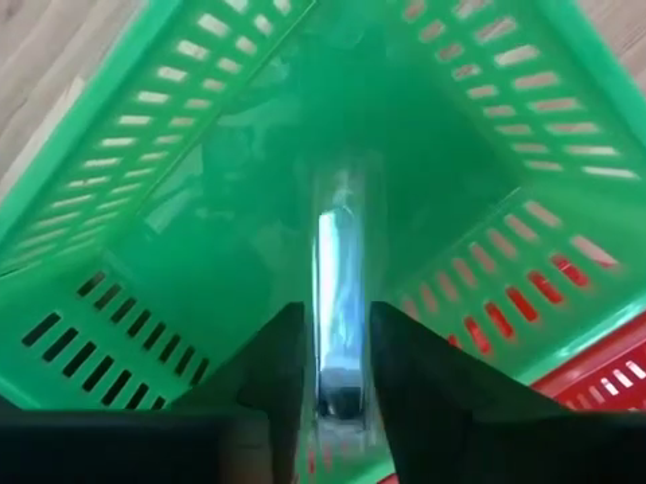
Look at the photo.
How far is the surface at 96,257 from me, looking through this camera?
Roughly 14.6 centimetres.

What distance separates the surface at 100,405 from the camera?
About 12.1 centimetres.

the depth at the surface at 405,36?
Approximately 12.5 centimetres.

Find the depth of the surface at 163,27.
Close to 7.9 centimetres.

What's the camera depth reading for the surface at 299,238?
The camera is 14.9 centimetres from the surface at 299,238.

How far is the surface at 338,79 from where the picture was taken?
Roughly 13.2 centimetres.

